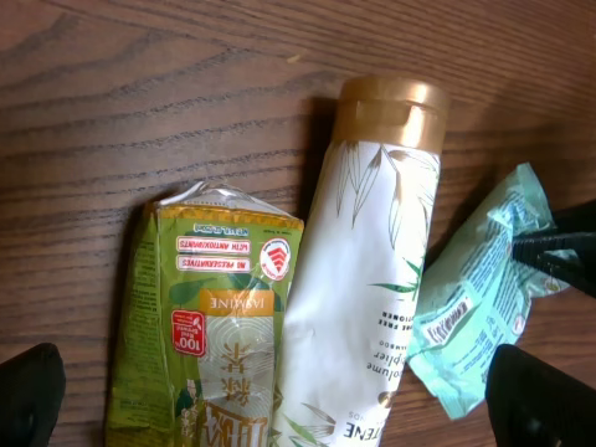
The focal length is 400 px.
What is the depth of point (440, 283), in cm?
20.9
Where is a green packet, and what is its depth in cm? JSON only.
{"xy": [219, 240], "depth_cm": 13.1}
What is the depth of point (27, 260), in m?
0.148
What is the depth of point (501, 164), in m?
0.255
